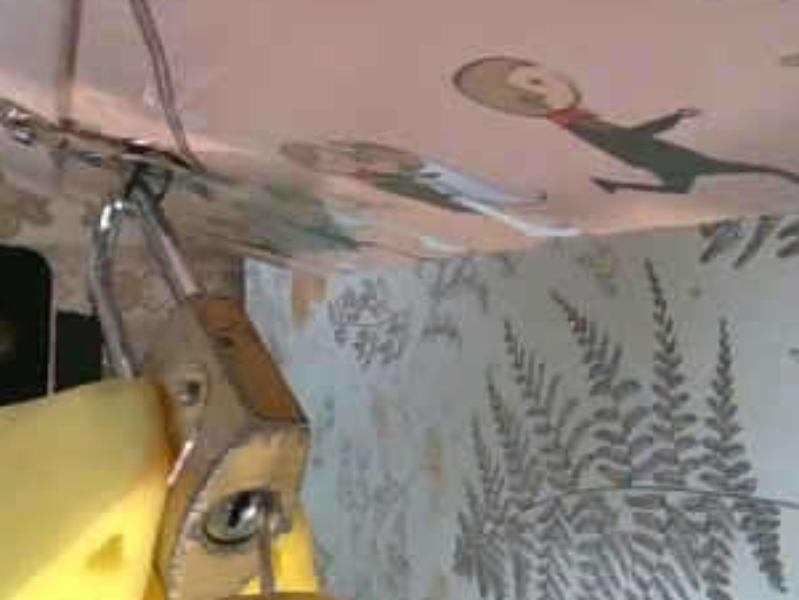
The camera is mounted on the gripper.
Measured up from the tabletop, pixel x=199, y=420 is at 11 cm.
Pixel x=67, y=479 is 12 cm above the tabletop.
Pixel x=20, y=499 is 13 cm above the tabletop.
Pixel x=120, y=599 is 12 cm above the tabletop.
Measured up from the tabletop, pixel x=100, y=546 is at 12 cm.
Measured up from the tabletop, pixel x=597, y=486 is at 0 cm.
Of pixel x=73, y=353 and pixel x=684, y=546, pixel x=73, y=353 is higher.
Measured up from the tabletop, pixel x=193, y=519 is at 11 cm.
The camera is 13 cm above the tabletop.
